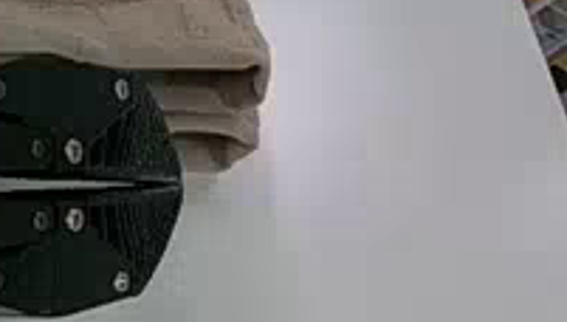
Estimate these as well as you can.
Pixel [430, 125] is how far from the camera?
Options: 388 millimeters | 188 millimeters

388 millimeters

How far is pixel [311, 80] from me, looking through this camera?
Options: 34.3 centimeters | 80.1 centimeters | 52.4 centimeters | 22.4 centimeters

34.3 centimeters

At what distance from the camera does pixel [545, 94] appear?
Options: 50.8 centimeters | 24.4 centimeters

50.8 centimeters

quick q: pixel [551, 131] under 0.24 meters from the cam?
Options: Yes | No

No

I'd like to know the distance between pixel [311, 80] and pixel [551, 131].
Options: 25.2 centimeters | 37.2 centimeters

25.2 centimeters

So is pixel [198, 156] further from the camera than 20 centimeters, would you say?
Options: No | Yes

Yes

